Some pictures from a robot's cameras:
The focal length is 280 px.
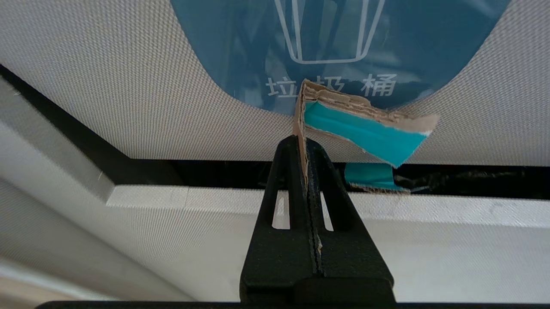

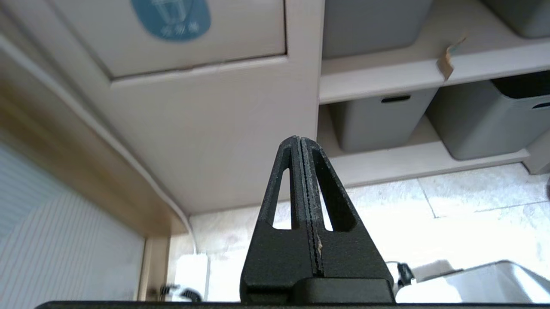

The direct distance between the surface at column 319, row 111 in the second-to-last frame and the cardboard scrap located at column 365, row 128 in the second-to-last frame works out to 19 millimeters.
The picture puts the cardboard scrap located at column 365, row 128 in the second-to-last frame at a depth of 111 millimeters.
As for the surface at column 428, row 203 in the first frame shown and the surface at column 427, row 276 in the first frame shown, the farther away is the surface at column 427, row 276 in the first frame shown.
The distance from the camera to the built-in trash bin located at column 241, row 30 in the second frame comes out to 428 millimeters.
